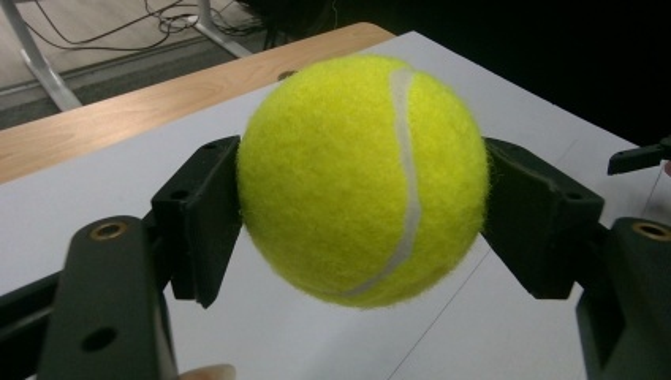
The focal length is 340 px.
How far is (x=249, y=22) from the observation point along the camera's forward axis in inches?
81.32

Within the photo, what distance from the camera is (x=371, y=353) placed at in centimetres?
22.2

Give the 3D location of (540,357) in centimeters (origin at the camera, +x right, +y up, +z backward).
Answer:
(14.3, -11.6, -23.7)

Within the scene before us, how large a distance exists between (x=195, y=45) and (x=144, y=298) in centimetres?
208.6

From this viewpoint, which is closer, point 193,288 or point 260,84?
point 193,288

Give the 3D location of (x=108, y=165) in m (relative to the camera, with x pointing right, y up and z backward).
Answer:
(-0.198, 0.022, -0.297)

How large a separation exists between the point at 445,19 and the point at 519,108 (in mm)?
784

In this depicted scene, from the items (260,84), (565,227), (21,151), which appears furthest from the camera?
(260,84)

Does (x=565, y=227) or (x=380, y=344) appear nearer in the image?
(x=565, y=227)

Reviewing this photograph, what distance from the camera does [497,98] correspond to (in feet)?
1.572

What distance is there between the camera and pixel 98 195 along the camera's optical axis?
275 millimetres

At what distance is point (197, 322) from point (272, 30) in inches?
81.27

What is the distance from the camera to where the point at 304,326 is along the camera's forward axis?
0.228 m

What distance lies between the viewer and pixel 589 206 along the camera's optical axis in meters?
0.071

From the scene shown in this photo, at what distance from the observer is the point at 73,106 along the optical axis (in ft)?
4.241

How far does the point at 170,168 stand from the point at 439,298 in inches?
9.86

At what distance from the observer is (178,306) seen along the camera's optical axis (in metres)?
0.226

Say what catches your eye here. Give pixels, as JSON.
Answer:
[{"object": "fuzzy yellow felt tennis ball", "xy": [363, 179]}]
